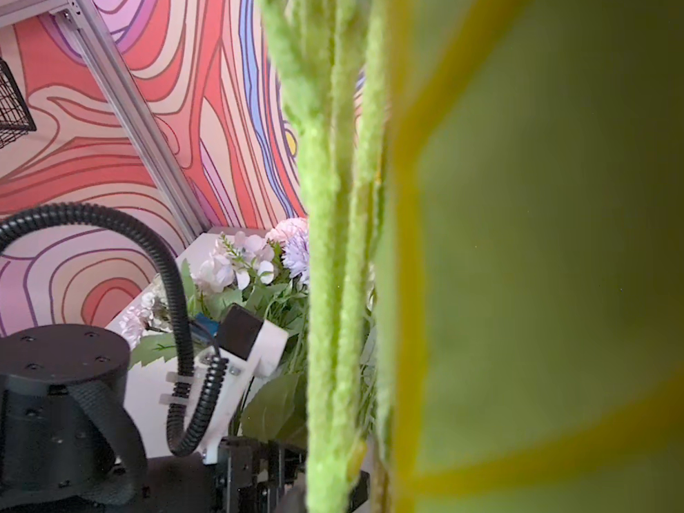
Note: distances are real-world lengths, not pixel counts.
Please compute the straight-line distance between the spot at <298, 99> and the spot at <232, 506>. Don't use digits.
Two hundred forty millimetres.
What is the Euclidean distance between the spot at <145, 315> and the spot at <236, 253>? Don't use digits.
One hundred three millimetres.
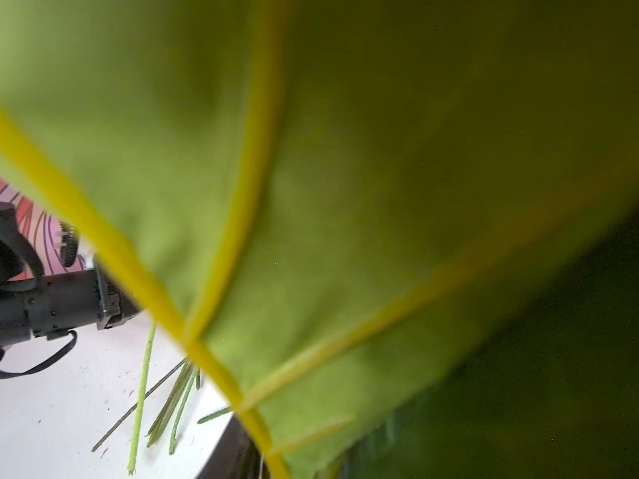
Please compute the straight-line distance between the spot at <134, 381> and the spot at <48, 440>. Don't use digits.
One hundred twelve millimetres.
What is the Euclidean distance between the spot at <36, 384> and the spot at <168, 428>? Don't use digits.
Two hundred sixty millimetres.
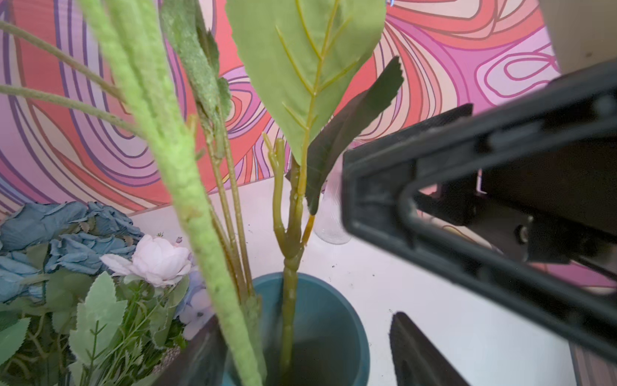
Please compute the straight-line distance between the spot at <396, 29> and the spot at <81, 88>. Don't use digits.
Six hundred nineteen millimetres.
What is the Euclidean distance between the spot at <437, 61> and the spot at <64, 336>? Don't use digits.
Seven hundred eight millimetres.
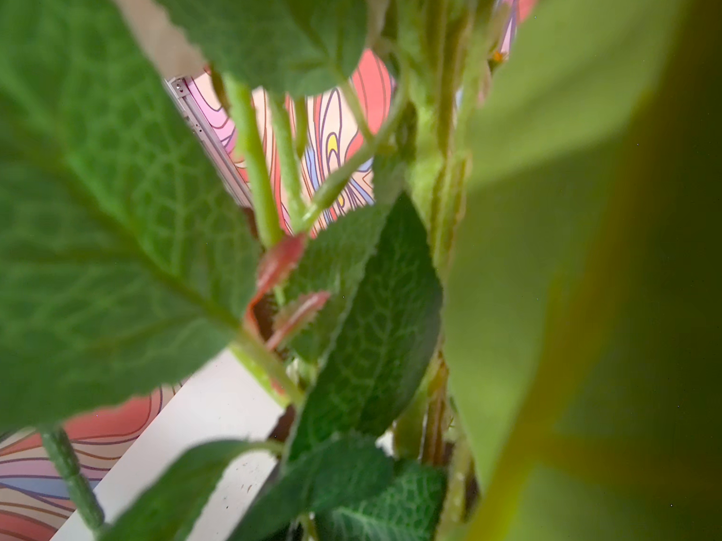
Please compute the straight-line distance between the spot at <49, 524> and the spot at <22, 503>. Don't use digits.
Fifty-one millimetres.
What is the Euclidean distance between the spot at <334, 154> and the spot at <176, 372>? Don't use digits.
Five hundred seventy-one millimetres.
